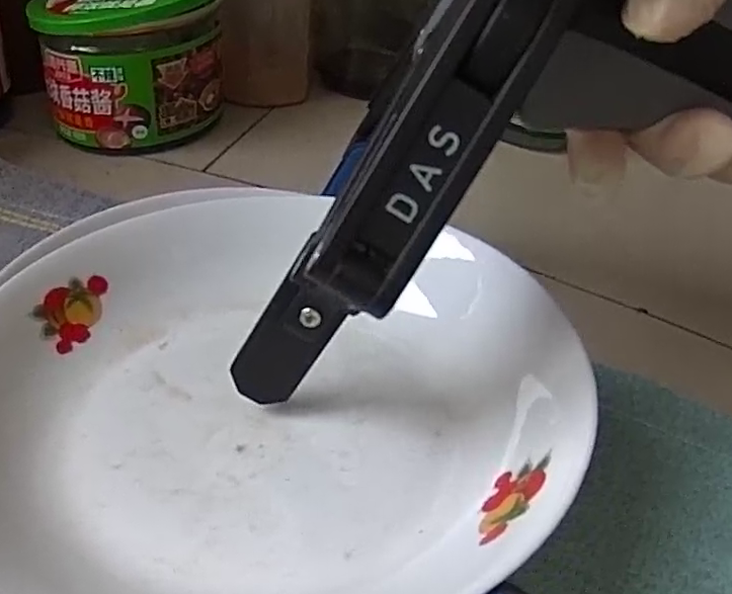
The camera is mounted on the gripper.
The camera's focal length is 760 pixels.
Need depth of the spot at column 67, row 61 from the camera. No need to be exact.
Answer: 13 inches
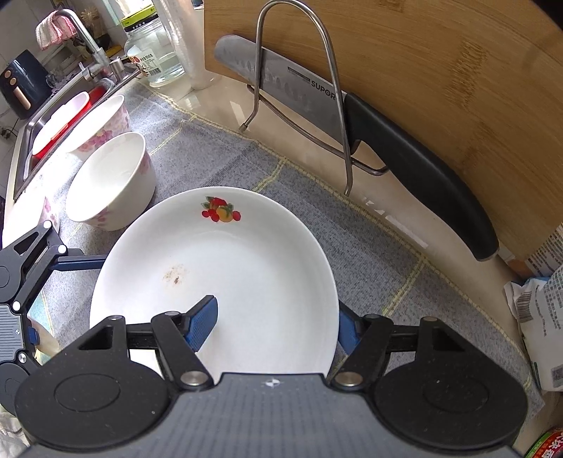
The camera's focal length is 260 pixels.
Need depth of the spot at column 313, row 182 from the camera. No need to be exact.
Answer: 9 inches
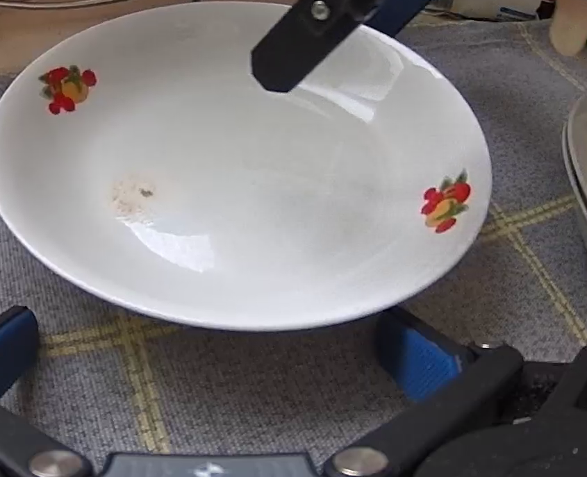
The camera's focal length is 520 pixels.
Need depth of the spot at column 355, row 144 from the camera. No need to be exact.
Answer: 8 inches
